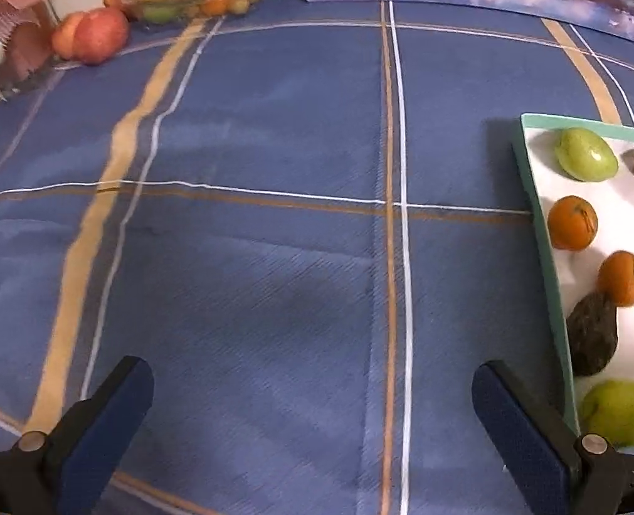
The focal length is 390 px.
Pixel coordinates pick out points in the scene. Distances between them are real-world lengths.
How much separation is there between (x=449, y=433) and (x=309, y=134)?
0.739 ft

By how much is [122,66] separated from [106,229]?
0.783 ft

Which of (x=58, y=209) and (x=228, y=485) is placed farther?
(x=58, y=209)

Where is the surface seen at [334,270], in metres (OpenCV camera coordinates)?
(0.011, 0.008, 0.232)

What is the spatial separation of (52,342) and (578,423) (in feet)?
1.115

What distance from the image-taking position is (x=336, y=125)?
283mm

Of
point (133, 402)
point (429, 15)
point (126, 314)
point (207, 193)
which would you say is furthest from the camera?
point (429, 15)

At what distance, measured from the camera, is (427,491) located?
16.8cm

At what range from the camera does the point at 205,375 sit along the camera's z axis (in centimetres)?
20.9

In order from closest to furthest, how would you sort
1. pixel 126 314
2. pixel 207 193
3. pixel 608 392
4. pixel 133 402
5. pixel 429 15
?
pixel 133 402, pixel 608 392, pixel 126 314, pixel 207 193, pixel 429 15

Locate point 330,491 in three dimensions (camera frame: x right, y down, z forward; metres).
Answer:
(0.008, 0.121, 0.173)

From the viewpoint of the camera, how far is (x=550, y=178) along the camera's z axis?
0.242 metres

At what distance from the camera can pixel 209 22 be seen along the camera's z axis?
1.269 feet

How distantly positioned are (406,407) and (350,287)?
77mm

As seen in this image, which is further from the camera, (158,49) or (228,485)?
(158,49)

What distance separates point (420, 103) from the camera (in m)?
0.285

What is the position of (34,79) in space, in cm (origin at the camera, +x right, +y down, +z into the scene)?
(-40.4, -25.2, 39.6)

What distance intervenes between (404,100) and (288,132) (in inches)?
3.88

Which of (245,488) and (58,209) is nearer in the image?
(245,488)

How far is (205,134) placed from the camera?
0.293 m

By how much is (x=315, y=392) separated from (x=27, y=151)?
394mm

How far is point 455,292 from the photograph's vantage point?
0.218 metres

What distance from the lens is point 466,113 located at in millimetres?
276
